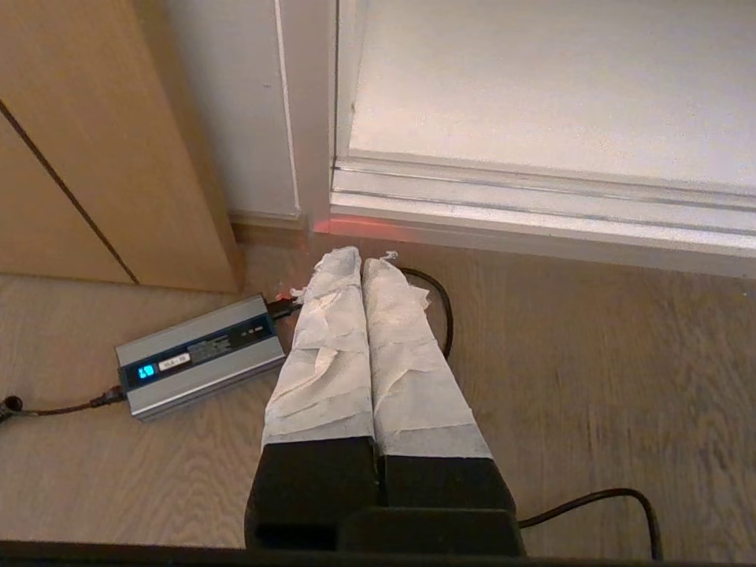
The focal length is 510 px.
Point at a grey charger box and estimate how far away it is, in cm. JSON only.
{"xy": [182, 363], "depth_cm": 66.6}
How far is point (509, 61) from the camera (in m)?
0.835
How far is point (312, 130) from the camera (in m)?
0.599
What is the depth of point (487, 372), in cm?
70.3
